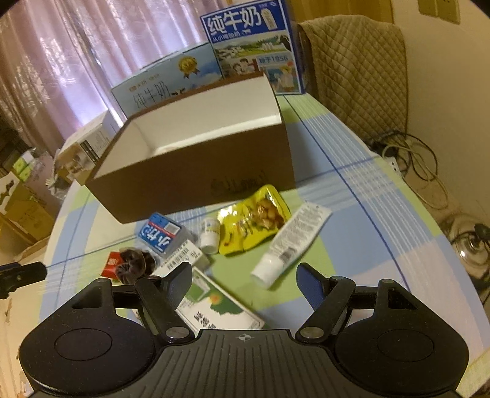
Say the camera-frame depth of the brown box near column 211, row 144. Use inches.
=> 11.1 inches or so.
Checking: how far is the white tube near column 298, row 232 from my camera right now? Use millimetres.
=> Roughly 285 millimetres.
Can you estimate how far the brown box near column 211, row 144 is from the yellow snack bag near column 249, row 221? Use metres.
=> About 0.115 metres.
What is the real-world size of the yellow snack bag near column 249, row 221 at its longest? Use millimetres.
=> Somewhere around 102 millimetres.
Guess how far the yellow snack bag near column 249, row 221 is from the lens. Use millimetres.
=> Estimated at 314 millimetres.
